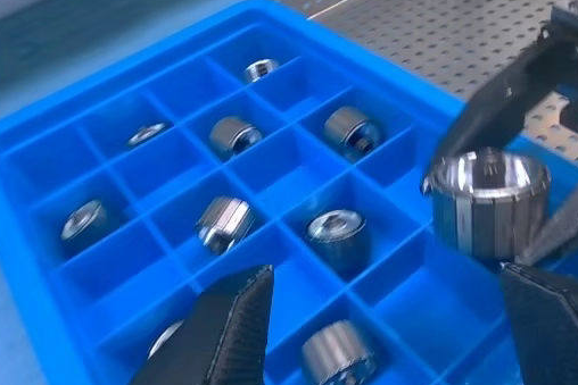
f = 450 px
For the metal roller near (x=488, y=192), the width is 3.4 centimeters.
The image puts the metal roller near (x=488, y=192) at a depth of 13.3 centimeters.
